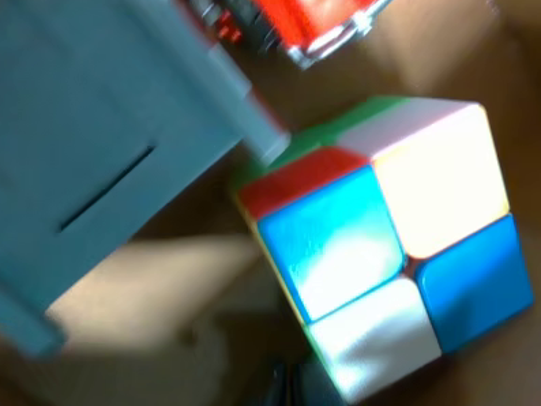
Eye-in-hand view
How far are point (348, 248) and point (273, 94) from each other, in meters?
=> Roughly 0.054 m.
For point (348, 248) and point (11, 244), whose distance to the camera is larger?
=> Point (348, 248).
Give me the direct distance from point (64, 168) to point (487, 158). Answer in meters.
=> Roughly 0.083 m.
